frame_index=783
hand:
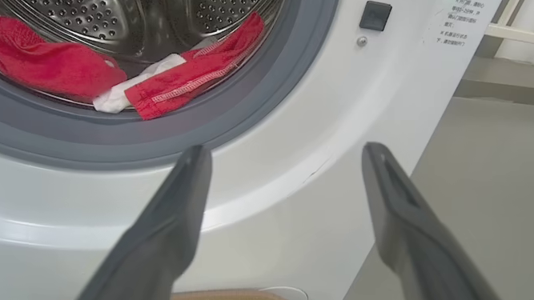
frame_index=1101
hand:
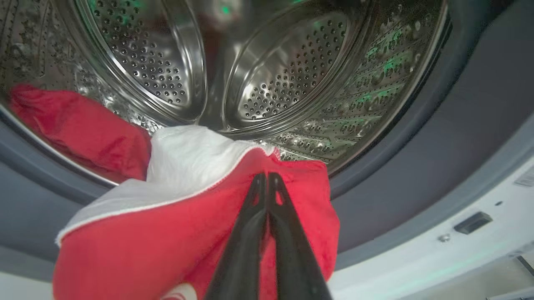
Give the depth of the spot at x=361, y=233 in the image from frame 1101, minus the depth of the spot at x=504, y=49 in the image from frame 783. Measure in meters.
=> -1.279 m
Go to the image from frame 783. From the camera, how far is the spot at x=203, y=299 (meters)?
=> approximately 0.473 m
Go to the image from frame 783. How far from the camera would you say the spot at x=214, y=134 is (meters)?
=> approximately 0.360 m
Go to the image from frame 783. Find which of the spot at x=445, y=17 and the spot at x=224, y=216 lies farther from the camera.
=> the spot at x=224, y=216
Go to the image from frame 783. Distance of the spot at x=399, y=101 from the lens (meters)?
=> approximately 0.348 m
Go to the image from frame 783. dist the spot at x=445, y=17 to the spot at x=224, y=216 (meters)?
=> approximately 0.277 m
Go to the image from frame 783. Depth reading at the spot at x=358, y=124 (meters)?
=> approximately 0.364 m
